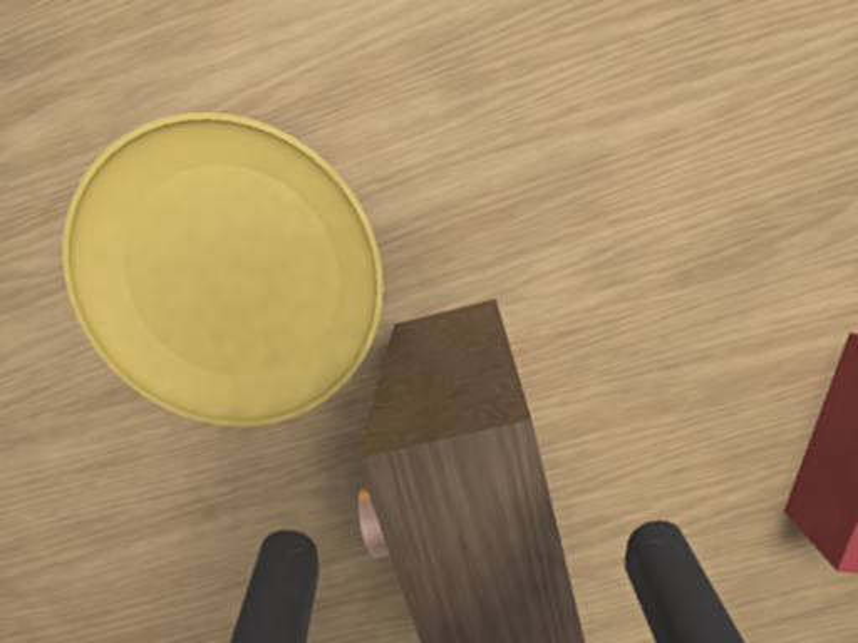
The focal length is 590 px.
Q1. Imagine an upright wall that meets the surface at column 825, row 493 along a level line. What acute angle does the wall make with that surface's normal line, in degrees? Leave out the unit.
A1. 90

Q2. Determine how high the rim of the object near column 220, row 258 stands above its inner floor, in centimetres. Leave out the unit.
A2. 1.1

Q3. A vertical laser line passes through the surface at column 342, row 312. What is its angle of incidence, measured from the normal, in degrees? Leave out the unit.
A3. 16

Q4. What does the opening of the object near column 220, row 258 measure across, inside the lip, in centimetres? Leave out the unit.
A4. 14.1

